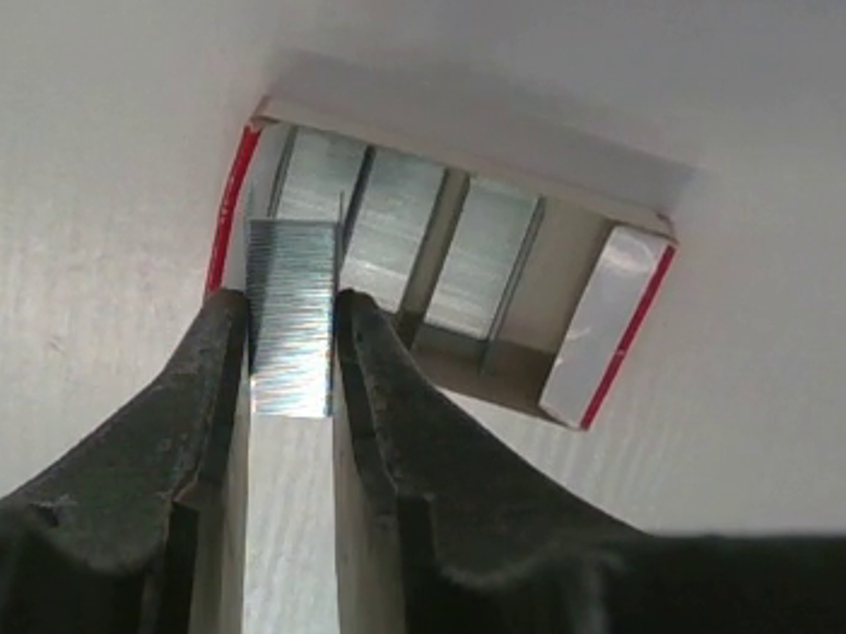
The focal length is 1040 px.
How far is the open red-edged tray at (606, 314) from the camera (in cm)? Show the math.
Physical span: about 7.2 cm
Edges: (240, 152), (651, 310)
Span in the image = sqrt((651 - 240)^2 + (310 - 152)^2) = 440 px
Distance = focal length * physical span / span in the image = 1040 * 7.2 / 440 = 17.0 cm
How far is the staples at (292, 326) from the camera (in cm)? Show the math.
Physical span: about 2.5 cm
Edges: (292, 220), (292, 415)
Span in the image = 415 - 220 = 195 px
Distance = focal length * physical span / span in the image = 1040 * 2.5 / 195 = 13.3 cm
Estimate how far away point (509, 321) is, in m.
0.173
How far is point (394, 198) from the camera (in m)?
0.162
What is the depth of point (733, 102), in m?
0.154
